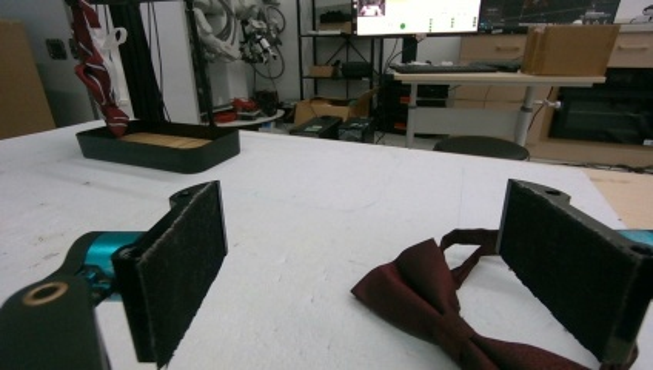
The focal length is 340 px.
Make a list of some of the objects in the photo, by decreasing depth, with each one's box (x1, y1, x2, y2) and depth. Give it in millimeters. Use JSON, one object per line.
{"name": "black metal shelf", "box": [296, 0, 382, 99], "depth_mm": 3151}
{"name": "cardboard box", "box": [308, 65, 336, 77], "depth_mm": 3126}
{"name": "cardboard box", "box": [319, 22, 353, 34], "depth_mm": 2941}
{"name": "cardboard box", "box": [294, 89, 377, 125], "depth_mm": 2773}
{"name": "white desk", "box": [394, 72, 605, 148], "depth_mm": 1830}
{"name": "black keyboard", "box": [391, 65, 497, 74], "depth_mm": 1469}
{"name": "black keyboard", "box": [473, 60, 522, 72], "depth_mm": 1464}
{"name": "cardboard box", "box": [522, 25, 619, 76], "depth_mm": 1256}
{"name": "black stool", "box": [434, 136, 530, 160], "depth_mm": 1187}
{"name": "black tray", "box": [77, 120, 240, 174], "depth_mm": 413}
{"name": "red patterned necktie", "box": [71, 0, 129, 137], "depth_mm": 407}
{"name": "white desk", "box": [0, 122, 622, 370], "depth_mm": 278}
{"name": "red patterned necktie", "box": [351, 230, 585, 370], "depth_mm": 177}

